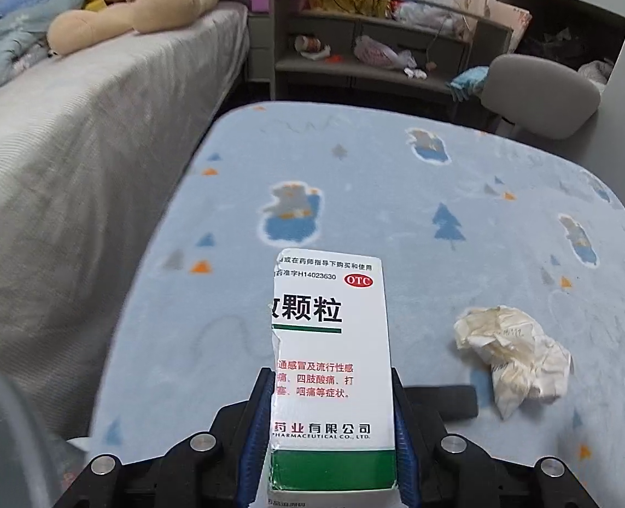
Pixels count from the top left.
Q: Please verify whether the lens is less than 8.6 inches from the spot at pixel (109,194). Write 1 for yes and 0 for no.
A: 0
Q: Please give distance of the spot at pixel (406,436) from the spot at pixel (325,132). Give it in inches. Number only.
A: 15.5
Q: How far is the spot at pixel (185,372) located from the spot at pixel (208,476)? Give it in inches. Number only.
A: 6.0
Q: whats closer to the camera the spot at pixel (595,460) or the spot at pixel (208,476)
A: spot at pixel (208,476)
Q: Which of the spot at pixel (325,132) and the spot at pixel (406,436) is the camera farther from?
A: spot at pixel (325,132)
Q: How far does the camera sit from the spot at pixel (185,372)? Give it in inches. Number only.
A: 8.0
